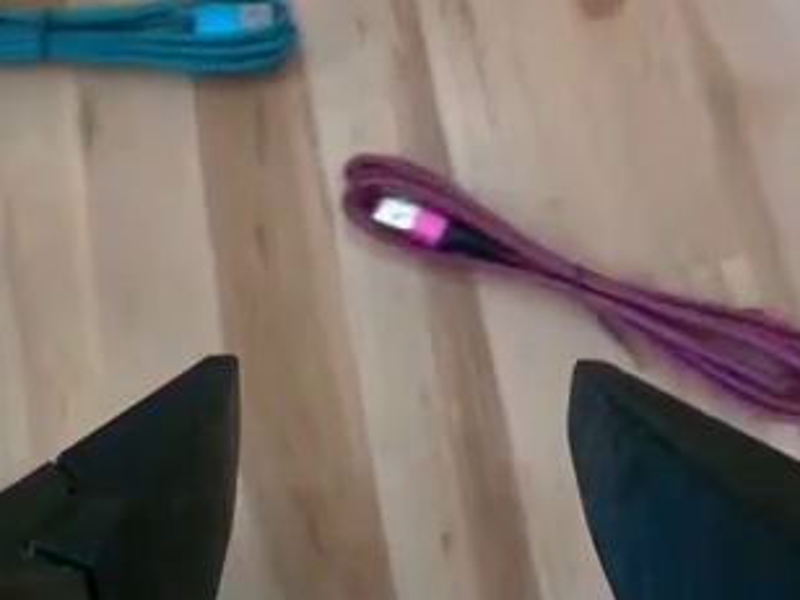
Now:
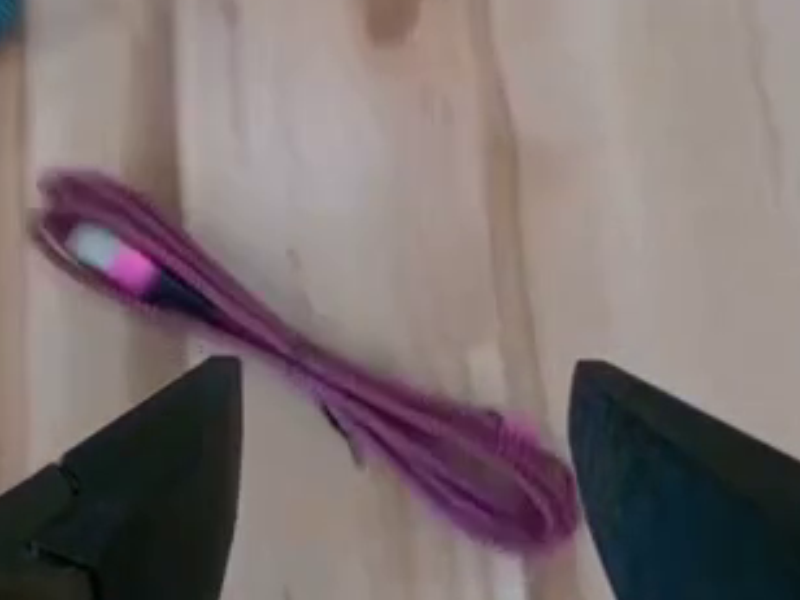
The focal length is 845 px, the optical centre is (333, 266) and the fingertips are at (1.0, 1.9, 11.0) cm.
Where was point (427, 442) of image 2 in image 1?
[701, 338]
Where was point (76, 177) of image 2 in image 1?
[365, 159]
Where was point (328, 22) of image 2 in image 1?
[548, 7]
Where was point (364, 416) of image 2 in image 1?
[644, 321]
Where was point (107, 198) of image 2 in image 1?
[395, 172]
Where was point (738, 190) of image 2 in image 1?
out of view
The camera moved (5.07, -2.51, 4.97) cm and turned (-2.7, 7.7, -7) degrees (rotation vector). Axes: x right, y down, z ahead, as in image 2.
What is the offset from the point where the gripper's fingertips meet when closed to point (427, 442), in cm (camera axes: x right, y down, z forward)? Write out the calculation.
Same point in image 1: (701, 338)
Lens distortion: small
Without the rotation = (701, 338) rotated by (2.7, -7.7, 7) degrees = (563, 331)
Shift in x = 563 - 427 = 136 px
Pixels from centre = 563 - 333 = 230 px
Depth = (focal length * move right - pixels from centre * move ahead) / shift = (845 * 5.07 - 230 * 4.97) / 136 = (4284.15 - 1143.1) / 136 = 3141.05 / 136 = 23.1 cm
Right of the camera = (x - centre x) * depth / focal length = (427 - 333) * 23.1 / 845 = 2.6 cm
Down from the camera = (y - centre y) * depth / focal length = (442 - 266) * 23.1 / 845 = 4.8 cm
Offset = (right, down, depth) - fingertips = (2.6, 4.8, 23.1) - (1.0, 1.9, 11.0) = (1.6, 2.9, 12.1) cm
If I closed now, would that point be between the fingertips? no
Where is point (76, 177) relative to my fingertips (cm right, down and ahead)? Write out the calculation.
Same point in image 1: (365, 159)
Lens distortion: small
Without the rotation = (365, 159) rotated by (2.7, -7.7, 7) degrees = (267, 116)
Shift in x = 267 - 76 = 191 px
Pixels from centre = 267 - 333 = -66 px
Depth = (focal length * move right - pixels from centre * move ahead) / shift = (845 * 5.07 - (-66) * 4.97) / 191 = (4284.15 - (-328.02)) / 191 = 4612.17 / 191 = 24.1 cm
Right of the camera = (x - centre x) * depth / focal length = (76 - 333) * 24.1 / 845 = -7.3 cm
Down from the camera = (y - centre y) * depth / focal length = (177 - 266) * 24.1 / 845 = -2.5 cm
Offset = (right, down, depth) - fingertips = (-7.3, -2.5, 24.1) - (1.0, 1.9, 11.0) = (-8.3, -4.4, 13.1) cm
If I closed now, would that point be between the fingertips? no
